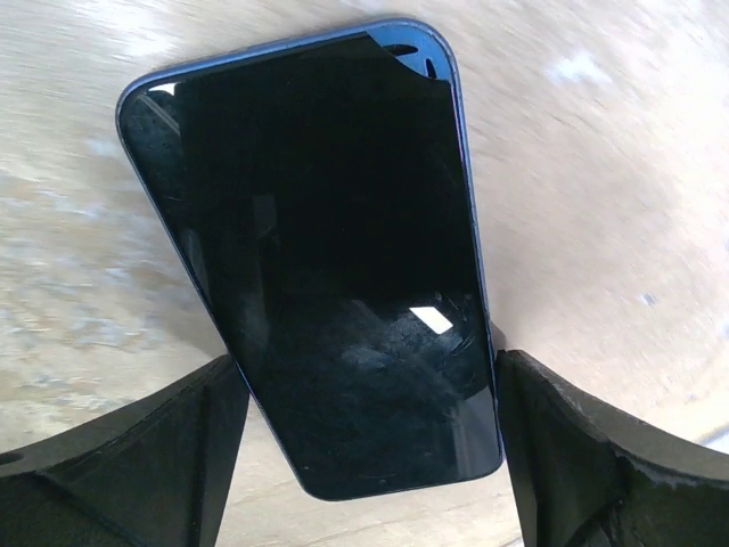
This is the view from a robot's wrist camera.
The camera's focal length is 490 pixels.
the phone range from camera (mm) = 107
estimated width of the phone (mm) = 72
